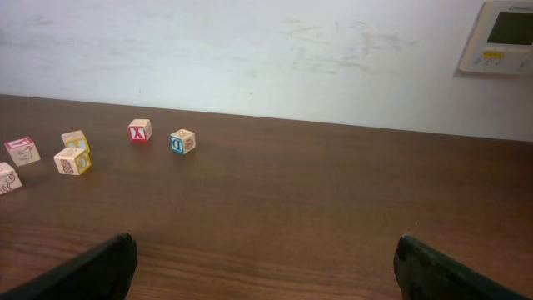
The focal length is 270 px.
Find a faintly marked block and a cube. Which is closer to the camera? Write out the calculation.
Faintly marked block: pixel (21, 147), depth ≈ 40.4 cm
Cube: pixel (181, 137), depth ≈ 45.6 cm
Compare the depths: 40.4 < 45.6
Closer: faintly marked block
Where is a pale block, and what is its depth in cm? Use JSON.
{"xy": [75, 140], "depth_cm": 43.4}
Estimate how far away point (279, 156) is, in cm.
48.0
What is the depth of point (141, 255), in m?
0.286
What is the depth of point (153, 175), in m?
0.410
